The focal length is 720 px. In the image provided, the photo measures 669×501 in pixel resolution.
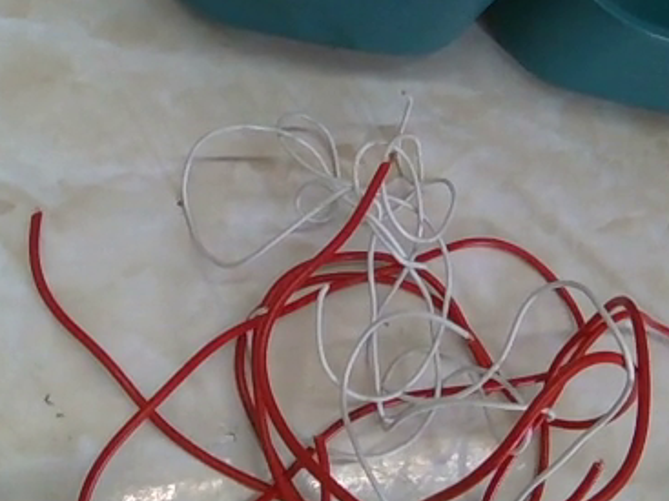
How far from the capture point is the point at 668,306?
0.32 metres

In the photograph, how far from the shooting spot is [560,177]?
32.4 centimetres

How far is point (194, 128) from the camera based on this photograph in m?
0.27

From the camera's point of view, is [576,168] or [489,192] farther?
[576,168]

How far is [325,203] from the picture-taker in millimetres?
278

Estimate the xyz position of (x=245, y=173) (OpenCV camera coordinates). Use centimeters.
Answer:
(-3.4, -2.9, 27.2)

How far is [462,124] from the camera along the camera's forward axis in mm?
315

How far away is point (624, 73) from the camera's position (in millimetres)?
312

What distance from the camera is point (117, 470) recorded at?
224 mm

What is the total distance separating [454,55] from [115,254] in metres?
0.18

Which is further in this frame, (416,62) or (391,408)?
(416,62)

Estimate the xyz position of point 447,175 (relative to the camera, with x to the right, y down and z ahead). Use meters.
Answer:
(0.048, -0.032, 0.303)

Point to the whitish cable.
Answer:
(372, 246)

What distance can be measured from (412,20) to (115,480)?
193 millimetres

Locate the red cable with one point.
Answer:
(146, 410)

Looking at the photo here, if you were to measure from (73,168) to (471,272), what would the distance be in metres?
0.16

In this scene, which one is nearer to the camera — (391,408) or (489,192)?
(391,408)

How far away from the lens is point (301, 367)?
0.26 m

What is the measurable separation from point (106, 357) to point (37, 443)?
32mm
